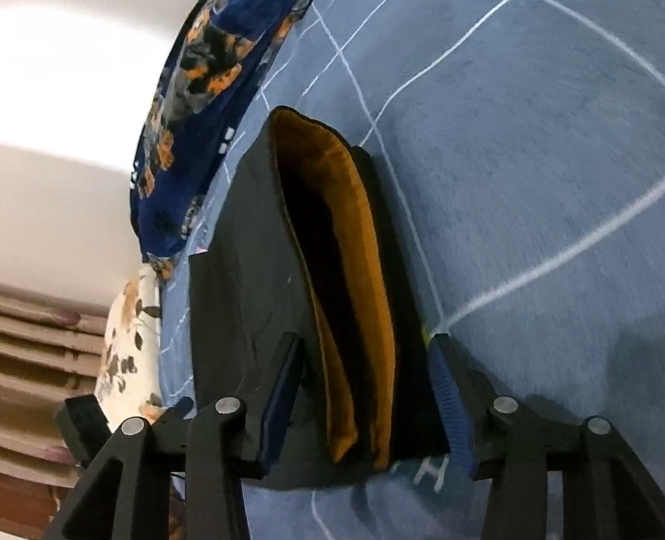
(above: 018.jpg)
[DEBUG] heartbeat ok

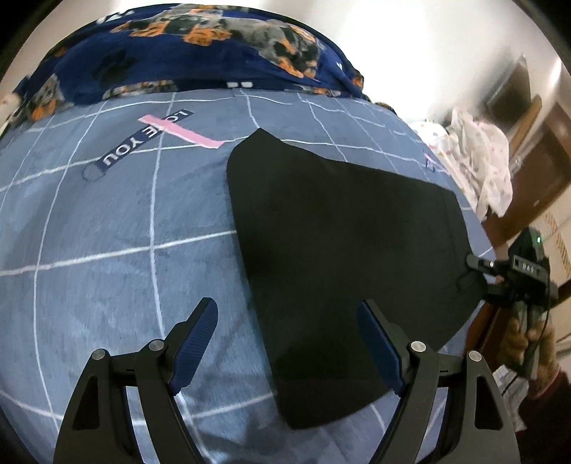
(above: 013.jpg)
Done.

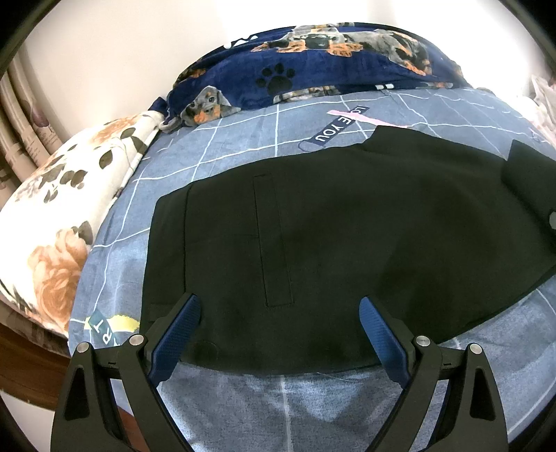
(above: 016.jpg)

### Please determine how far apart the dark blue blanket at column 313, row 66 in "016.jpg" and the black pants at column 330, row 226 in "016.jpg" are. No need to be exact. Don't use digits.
Fourteen inches.

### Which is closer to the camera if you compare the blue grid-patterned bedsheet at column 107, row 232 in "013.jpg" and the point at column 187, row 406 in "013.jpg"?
The point at column 187, row 406 in "013.jpg".

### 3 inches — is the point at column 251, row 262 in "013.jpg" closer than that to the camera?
No.

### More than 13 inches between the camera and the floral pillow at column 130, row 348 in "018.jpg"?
Yes.

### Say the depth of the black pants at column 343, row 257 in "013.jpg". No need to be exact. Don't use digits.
Seven inches.

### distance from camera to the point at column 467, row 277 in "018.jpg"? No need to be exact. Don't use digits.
Five inches.

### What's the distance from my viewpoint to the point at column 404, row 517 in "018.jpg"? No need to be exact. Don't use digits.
Five inches.

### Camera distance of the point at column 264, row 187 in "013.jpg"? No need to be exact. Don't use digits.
Eight inches.

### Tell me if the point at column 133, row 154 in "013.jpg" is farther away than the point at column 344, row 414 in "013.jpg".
Yes.

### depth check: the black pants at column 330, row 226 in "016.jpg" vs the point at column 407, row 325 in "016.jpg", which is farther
The black pants at column 330, row 226 in "016.jpg".

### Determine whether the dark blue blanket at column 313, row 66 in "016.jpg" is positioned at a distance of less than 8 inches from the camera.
No.

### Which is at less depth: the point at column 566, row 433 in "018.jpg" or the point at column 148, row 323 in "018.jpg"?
The point at column 566, row 433 in "018.jpg".

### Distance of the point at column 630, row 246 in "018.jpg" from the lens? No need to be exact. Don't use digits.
Three inches.

